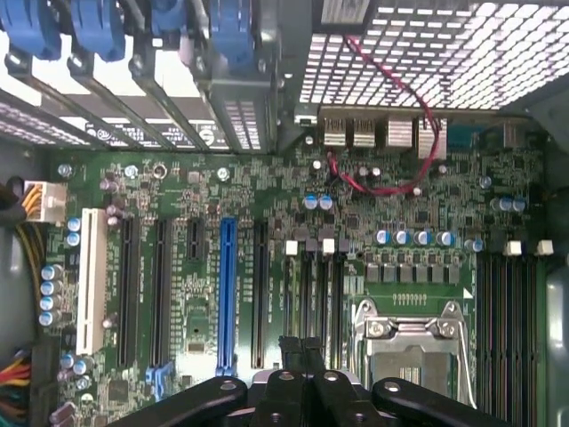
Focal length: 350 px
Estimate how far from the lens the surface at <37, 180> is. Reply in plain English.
216 mm from the camera.

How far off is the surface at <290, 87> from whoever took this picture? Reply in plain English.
Close to 168 mm.

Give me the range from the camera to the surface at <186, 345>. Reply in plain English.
About 219 mm.

